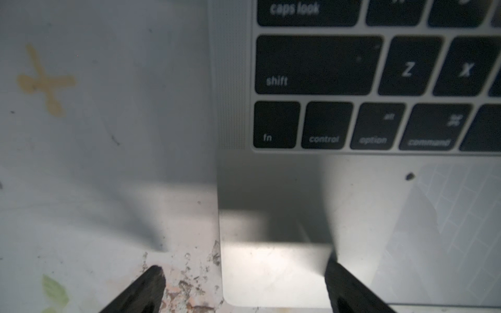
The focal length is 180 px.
Would turning the camera right swing it toward or away from the laptop at <357, 89>?
A) away from
B) toward
B) toward
If this photo were printed on thin paper and viewed from the front, which side would the laptop at <357, 89> be on, right or left?
A) left
B) right
B) right
Suppose a half-photo thumbnail must exclude the part of the keyboard at <378, 76>. Which half, right or left, should it show?
A) right
B) left
B) left
